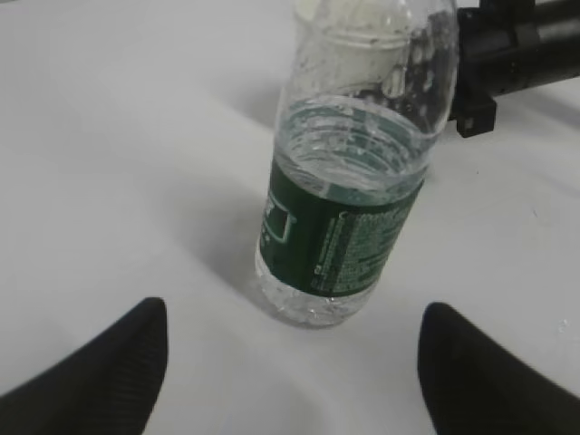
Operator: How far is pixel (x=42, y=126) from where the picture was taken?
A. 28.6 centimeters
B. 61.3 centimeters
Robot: A
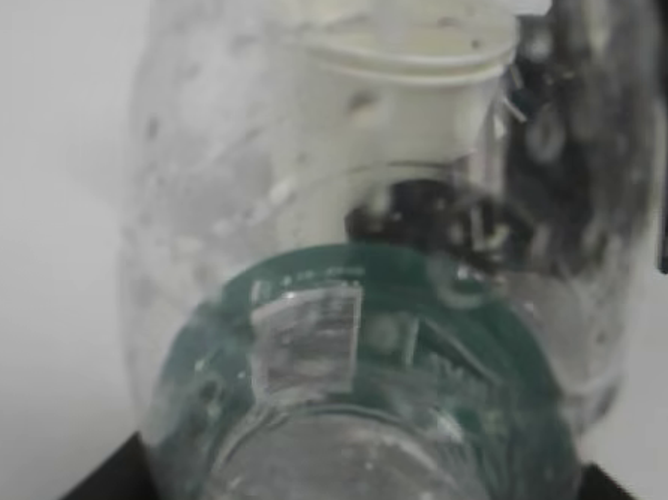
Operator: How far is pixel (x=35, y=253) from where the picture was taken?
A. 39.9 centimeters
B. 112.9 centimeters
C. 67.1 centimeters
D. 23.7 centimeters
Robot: D
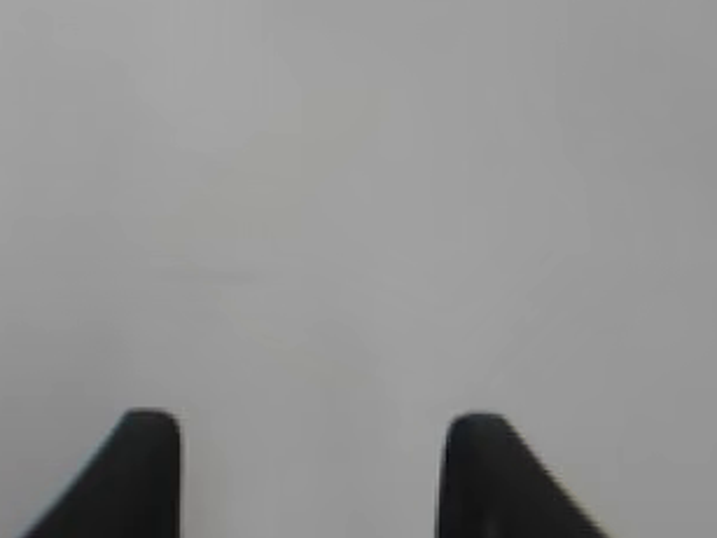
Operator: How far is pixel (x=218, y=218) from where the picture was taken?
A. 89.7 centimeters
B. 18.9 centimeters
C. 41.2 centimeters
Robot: C
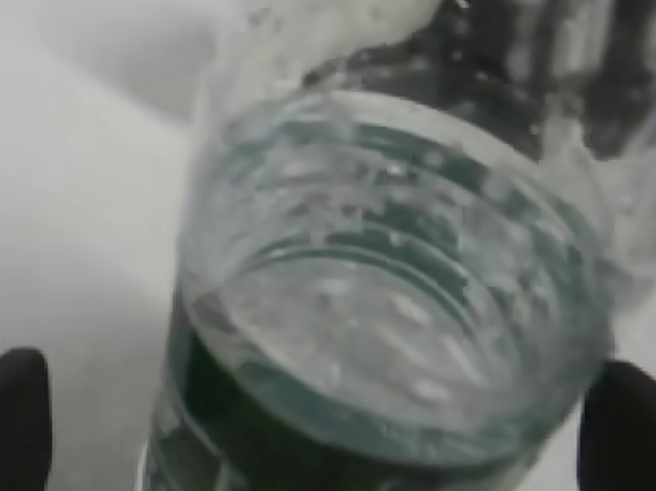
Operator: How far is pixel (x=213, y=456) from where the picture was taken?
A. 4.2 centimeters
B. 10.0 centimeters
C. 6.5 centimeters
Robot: B
